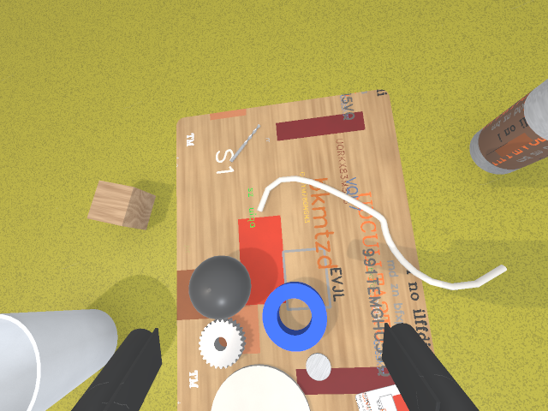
Sideways, where's the spot at pixel 324,159 compared to the fingertips? Give it in centimeters. 5.8 cm to the right
With depth held fixed, what translation aligns the gripper with the spot at pixel 373,10? Give it in centimeters. 12.1 cm to the right and 23.4 cm up
Robot, how far are your fingertips from the roll of tape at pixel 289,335? Give it in centimeters. around 14.9 cm
By how much should the gripper move forward to bring its tips level with the ball? Give it in centimeters. around 11.1 cm
How far is the drill bit beyond where the jaws currently end, along the gripper axis? Give it in centimeters. around 21.6 cm
so is the ball left of the tool tip or what
Yes or no? yes
